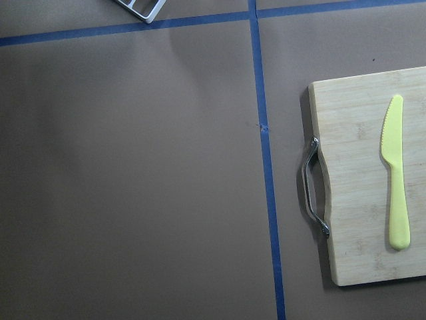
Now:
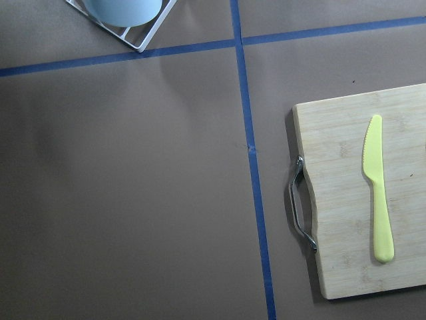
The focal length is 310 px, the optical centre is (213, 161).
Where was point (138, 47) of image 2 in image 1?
[146, 17]
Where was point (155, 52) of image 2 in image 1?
[164, 23]
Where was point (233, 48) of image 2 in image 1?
[248, 21]
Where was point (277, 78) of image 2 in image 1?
[293, 54]
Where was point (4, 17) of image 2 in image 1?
out of view
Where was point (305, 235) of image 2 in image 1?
[317, 220]
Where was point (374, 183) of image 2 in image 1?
[392, 167]
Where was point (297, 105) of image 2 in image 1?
[313, 83]
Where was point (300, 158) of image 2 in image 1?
[315, 139]
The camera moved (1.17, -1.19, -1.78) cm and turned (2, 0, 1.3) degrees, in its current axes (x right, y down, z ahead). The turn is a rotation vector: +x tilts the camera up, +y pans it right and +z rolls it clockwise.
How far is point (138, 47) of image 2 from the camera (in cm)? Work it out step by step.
Match in image 1: (146, 17)
Lens distortion: small
Corrected for the turn = (146, 17) rotated by (-2, 0, -1.3) degrees = (144, 31)
Parallax in y = 31 - 47 = -16 px
Pixels from centre = 31 - 161 = -130 px
Depth = (focal length × move down - pixels from centre × move ahead) / parallax = (310 × (-1.19) - (-130) × (-1.78)) / (-16) = (-368.9 - 231.4) / (-16) = -600.3 / (-16) = 37.5 cm
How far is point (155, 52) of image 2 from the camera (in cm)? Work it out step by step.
Match in image 1: (164, 23)
Lens distortion: small
Corrected for the turn = (164, 23) rotated by (-2, 0, -1.3) degrees = (162, 37)
Parallax in y = 37 - 52 = -15 px
Pixels from centre = 37 - 161 = -124 px
Depth = (focal length × move down - pixels from centre × move ahead) / parallax = (310 × (-1.19) - (-124) × (-1.78)) / (-15) = (-368.9 - 220.72) / (-15) = -589.62 / (-15) = 39.3 cm
